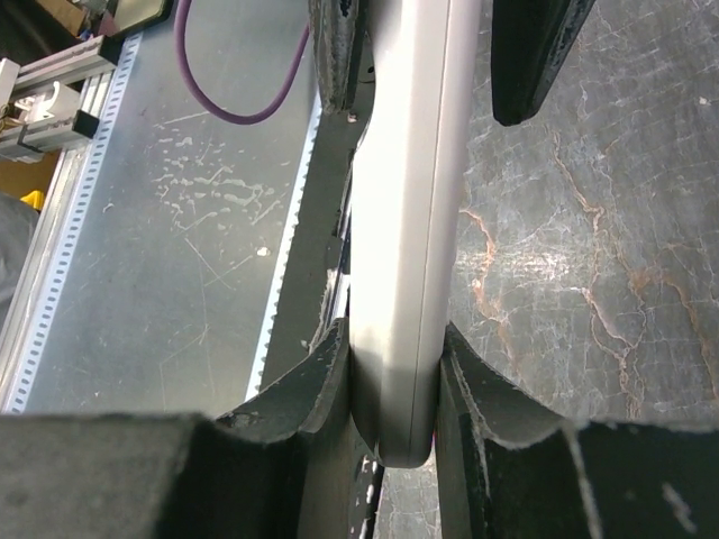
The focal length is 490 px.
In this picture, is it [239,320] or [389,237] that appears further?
[239,320]

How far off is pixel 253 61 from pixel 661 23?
36.8 cm

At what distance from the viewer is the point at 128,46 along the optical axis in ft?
2.18

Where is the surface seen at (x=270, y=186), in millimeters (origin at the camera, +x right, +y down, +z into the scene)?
(-77, -72, 433)

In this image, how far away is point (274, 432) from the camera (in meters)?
0.07

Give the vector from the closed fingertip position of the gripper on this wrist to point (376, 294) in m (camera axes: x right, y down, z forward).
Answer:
(-0.007, -0.012, -0.045)

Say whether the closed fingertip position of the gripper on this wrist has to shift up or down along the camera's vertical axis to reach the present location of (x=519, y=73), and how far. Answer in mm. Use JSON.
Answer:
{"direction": "up", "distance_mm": 60}

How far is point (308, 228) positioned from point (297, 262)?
0.03 meters

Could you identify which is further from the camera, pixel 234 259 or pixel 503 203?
pixel 234 259

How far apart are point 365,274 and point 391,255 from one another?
1.0 centimetres

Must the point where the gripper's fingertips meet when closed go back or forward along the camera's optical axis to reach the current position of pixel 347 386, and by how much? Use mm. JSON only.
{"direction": "back", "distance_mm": 40}

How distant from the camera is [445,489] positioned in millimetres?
99

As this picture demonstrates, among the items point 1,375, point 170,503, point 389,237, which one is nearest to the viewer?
point 170,503

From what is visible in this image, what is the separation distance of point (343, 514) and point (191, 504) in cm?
7.3

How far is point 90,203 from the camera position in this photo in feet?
2.01

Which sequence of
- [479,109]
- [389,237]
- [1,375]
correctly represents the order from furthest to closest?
1. [1,375]
2. [479,109]
3. [389,237]

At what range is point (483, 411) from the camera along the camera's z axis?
0.253ft

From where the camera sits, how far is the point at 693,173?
9.62 inches

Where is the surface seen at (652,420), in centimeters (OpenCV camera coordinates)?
(14.5, 7.5, 22.8)

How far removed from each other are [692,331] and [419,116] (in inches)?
8.55

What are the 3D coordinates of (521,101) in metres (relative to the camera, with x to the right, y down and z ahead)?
(0.036, -0.037, 0.105)

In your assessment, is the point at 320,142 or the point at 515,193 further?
the point at 320,142

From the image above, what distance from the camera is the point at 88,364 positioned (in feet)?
1.72

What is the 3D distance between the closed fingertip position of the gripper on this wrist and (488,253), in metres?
0.17

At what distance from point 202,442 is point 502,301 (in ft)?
0.88

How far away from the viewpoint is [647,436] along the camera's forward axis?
0.105ft

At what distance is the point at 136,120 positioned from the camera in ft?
1.97
